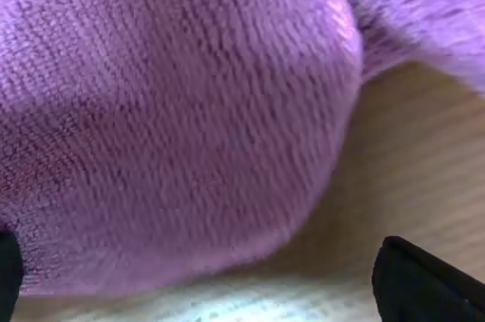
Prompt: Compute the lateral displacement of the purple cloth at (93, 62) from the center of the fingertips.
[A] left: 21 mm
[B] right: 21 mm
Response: A

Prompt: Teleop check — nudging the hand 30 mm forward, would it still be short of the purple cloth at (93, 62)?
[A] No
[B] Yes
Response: A

